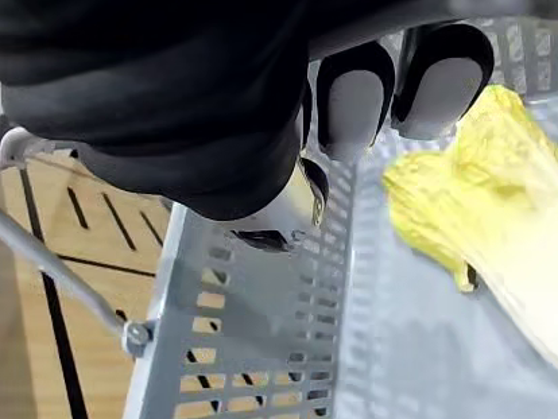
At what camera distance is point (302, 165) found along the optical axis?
0.103 meters

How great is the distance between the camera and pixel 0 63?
57 millimetres

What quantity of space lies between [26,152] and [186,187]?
0.197ft

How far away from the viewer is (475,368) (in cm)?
28.7

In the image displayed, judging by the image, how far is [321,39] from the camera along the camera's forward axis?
0.072 m

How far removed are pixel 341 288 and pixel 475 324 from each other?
0.103m

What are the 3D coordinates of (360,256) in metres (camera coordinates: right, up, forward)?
(0.071, -0.041, 0.354)

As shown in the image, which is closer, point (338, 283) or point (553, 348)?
point (553, 348)

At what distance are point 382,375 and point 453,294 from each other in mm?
82

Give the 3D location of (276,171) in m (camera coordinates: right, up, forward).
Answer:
(0.000, 0.008, 0.085)

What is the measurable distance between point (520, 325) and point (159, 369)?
8.60 inches

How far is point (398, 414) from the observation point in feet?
0.985

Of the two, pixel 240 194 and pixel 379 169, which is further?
pixel 379 169

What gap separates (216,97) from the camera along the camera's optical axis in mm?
62

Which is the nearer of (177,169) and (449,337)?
(177,169)

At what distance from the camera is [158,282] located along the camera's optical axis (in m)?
0.207

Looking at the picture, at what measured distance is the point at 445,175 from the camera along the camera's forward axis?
11.62 inches
